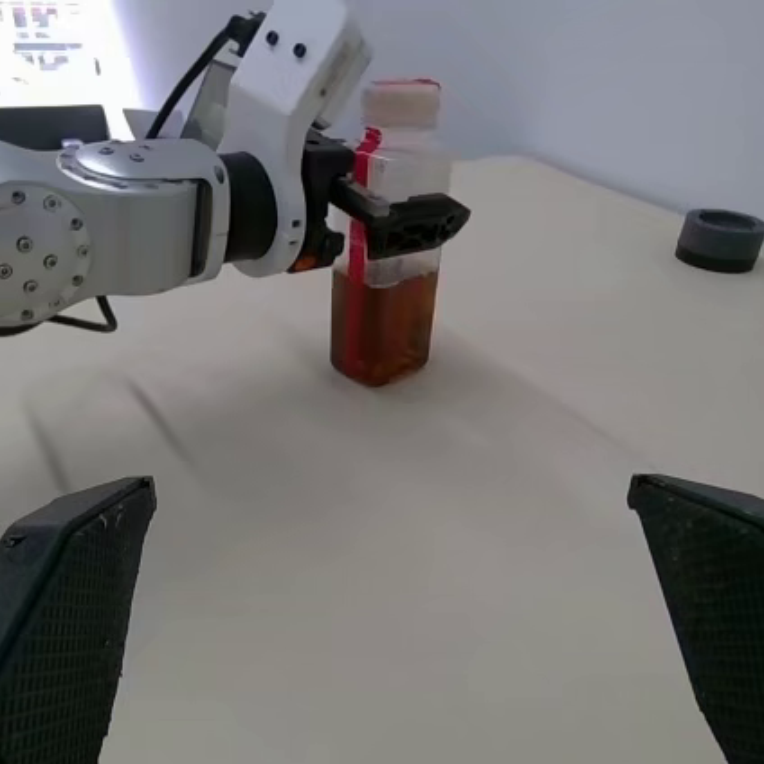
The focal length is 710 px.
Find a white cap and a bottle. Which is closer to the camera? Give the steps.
White cap: at (409, 100), depth ≈ 33.3 cm
Bottle: at (381, 298), depth ≈ 37.0 cm
Compare the depths: 33.3 < 37.0
Closer: white cap
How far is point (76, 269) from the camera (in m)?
0.27
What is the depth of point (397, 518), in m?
0.32
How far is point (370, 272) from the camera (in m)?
0.36
